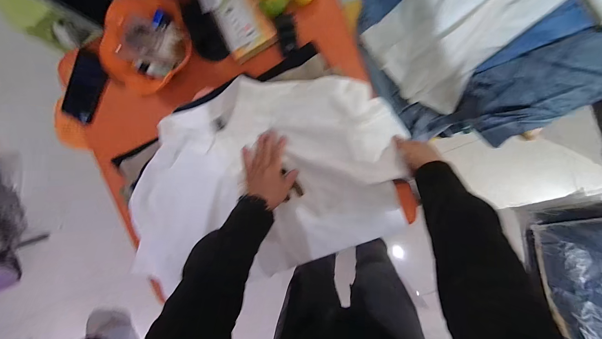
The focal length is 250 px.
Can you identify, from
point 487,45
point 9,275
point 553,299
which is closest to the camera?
point 487,45

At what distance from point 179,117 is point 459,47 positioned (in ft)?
1.99

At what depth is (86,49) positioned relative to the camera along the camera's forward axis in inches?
26.37

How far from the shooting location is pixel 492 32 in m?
0.48

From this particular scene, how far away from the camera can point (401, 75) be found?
0.69m

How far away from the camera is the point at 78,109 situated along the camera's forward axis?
65.9 centimetres

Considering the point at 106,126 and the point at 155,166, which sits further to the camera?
the point at 106,126

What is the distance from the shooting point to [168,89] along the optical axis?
1.858ft

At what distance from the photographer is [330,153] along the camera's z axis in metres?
0.50

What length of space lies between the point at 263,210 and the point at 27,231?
5.832 feet

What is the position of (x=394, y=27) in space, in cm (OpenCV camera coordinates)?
(24.3, -36.9, 65.6)

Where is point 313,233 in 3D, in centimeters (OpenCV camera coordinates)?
(2.8, 13.8, 54.4)

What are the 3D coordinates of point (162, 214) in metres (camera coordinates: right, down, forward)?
(-0.309, 0.100, 0.567)

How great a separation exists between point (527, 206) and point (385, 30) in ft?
3.58

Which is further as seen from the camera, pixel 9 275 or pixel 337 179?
pixel 9 275

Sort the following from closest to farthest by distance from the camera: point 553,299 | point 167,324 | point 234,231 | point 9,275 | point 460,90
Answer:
point 167,324
point 234,231
point 460,90
point 553,299
point 9,275

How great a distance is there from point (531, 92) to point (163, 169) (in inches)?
28.95

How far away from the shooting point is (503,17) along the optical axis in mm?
458

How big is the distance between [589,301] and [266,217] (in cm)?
129.9

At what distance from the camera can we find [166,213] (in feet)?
1.86

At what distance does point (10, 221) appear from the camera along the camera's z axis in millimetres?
1411

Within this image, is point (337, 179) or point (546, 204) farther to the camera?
point (546, 204)

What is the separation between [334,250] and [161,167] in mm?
417
